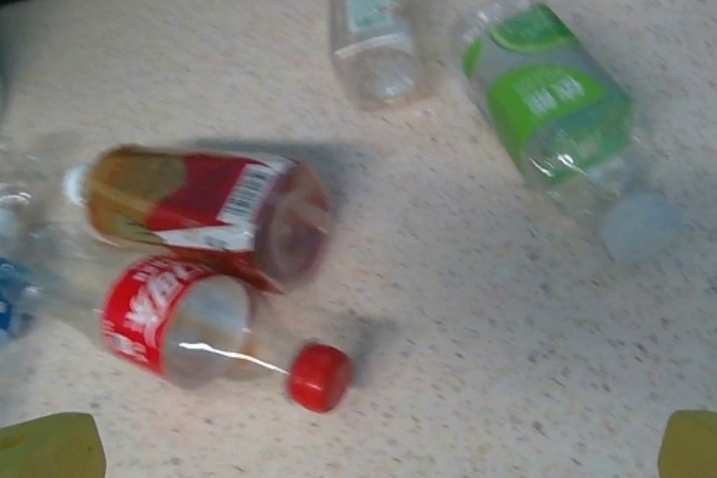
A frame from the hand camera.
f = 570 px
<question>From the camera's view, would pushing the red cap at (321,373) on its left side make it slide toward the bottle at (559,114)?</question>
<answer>yes</answer>
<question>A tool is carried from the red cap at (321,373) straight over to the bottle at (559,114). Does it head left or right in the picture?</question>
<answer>right</answer>
